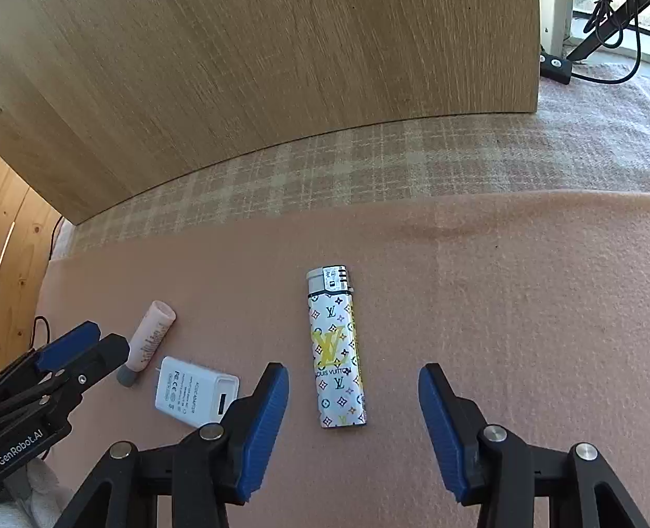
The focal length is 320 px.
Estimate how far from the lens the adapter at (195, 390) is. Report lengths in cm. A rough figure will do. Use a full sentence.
The depth of the adapter at (195, 390) is 16 cm.

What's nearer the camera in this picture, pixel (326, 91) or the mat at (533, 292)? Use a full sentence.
Of the mat at (533, 292) and pixel (326, 91), the one nearer the lens is the mat at (533, 292).

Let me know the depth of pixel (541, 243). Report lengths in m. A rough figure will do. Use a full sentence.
Pixel (541, 243) has a depth from the camera of 0.14 m.

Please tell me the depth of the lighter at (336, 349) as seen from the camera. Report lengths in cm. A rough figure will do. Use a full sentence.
The distance from the camera to the lighter at (336, 349) is 15 cm.

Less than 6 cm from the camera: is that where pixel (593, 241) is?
No.

